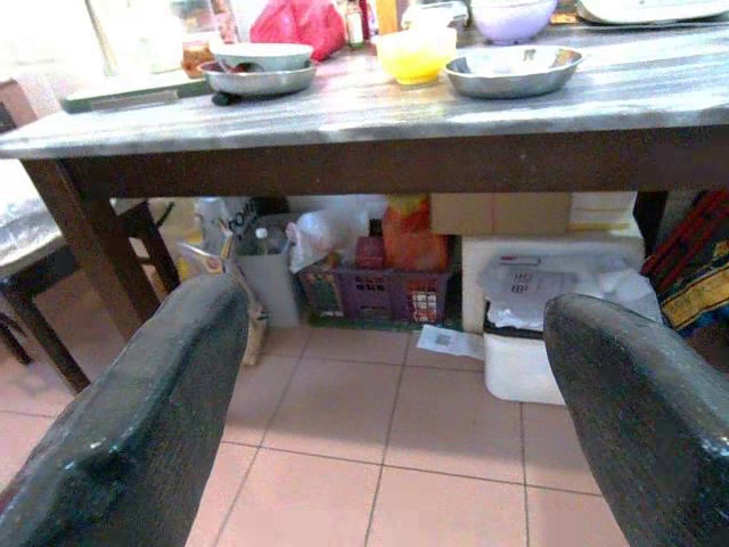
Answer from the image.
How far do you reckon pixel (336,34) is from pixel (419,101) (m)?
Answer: It's about 0.42 m.
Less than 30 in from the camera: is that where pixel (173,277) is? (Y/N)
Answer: N
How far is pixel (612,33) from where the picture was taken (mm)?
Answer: That's 745 mm.
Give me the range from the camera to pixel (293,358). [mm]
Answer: Its depth is about 1233 mm.
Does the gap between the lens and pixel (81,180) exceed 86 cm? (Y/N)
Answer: N
